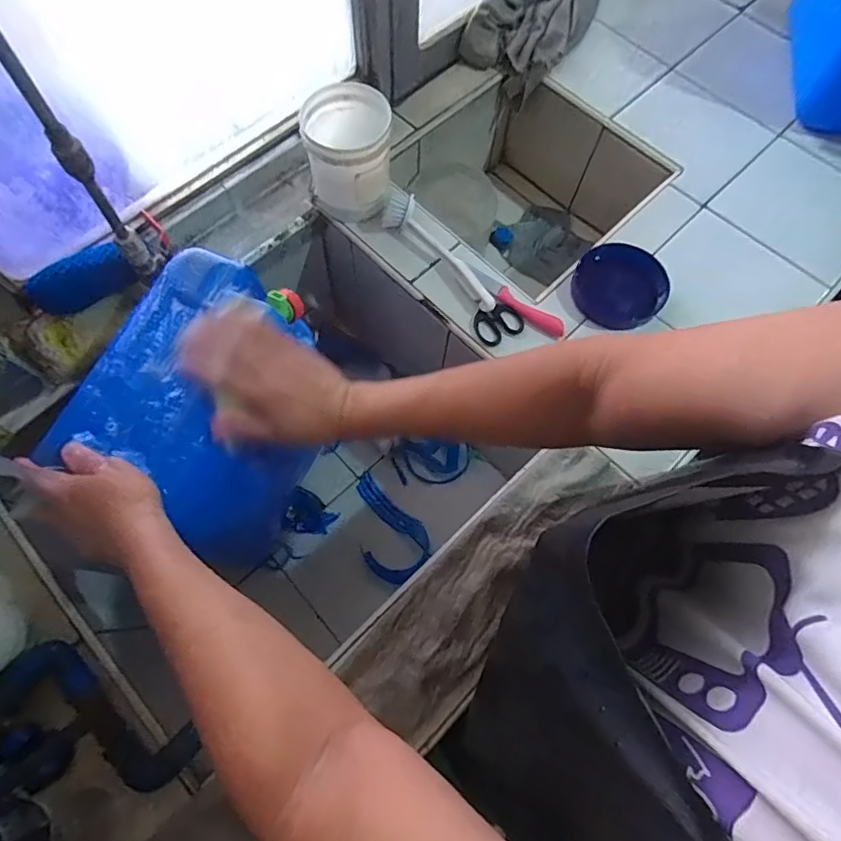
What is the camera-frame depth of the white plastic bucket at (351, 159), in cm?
67.9
